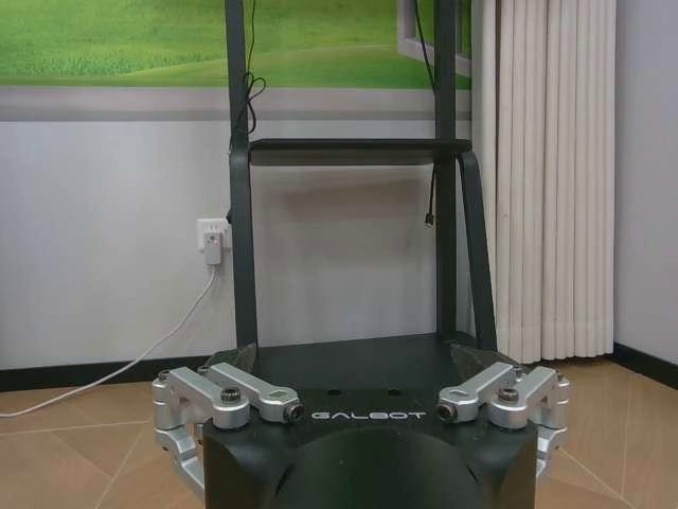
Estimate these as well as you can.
the spot at (385, 354) camera range	102.8 cm.
lens-to-spot at (333, 97) distance	111.6 cm.
estimated 3D distance, the spot at (29, 207) to the spot at (293, 41)	79.7 cm.
measured depth of the spot at (293, 41)	108.7 cm.
